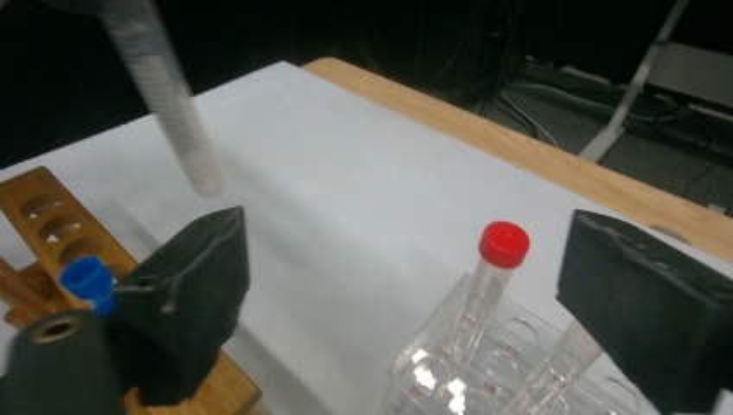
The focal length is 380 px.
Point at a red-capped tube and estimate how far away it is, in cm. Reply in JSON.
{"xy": [503, 255], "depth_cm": 16.4}
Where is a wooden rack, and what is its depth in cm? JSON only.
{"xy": [42, 215], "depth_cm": 23.2}
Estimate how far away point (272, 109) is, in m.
0.491
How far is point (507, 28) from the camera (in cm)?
151.6
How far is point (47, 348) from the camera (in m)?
0.050
